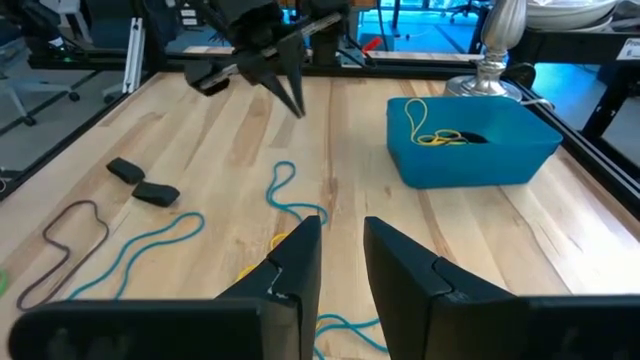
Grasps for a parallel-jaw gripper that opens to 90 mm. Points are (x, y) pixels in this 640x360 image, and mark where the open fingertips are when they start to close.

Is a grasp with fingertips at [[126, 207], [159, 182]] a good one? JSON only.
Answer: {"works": true}

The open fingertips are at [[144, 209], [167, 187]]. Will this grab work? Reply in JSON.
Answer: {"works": true}

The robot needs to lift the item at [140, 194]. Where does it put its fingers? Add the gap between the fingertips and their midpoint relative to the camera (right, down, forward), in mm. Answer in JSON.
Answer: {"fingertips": [[130, 192], [186, 201]], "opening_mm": 72, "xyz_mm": [-184, 22, 374]}

